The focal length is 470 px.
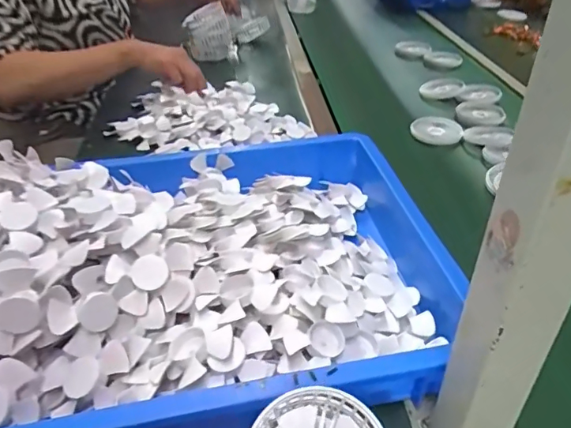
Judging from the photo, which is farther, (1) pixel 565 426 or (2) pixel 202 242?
(2) pixel 202 242

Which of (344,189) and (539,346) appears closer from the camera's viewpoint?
(539,346)

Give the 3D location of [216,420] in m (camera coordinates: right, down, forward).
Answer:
(-0.051, 0.155, 0.359)

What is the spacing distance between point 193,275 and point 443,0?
1289 millimetres

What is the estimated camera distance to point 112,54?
0.828 meters

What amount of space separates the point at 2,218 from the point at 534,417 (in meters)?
0.488

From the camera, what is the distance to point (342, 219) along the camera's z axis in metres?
0.580

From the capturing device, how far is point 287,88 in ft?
3.187

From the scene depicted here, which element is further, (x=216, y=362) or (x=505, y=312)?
(x=216, y=362)

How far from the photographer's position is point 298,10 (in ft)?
4.771

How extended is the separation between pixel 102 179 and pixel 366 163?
33.3 centimetres

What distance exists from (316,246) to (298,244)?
2.0cm

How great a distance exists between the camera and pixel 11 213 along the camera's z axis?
0.444 metres

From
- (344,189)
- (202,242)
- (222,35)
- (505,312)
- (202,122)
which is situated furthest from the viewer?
(222,35)

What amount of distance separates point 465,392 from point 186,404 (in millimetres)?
191

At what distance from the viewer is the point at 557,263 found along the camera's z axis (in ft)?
0.751

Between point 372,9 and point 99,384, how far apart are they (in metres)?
1.499

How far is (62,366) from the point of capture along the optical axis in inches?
15.63

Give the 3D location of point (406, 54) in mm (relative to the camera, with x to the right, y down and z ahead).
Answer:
(286, -378, 1111)

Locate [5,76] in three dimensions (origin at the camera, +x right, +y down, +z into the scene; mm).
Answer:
(-462, -228, 806)

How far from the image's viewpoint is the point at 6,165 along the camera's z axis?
511 millimetres

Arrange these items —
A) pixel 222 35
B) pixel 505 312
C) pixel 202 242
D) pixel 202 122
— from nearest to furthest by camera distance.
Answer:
pixel 505 312 < pixel 202 242 < pixel 202 122 < pixel 222 35

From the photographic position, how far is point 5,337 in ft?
1.243
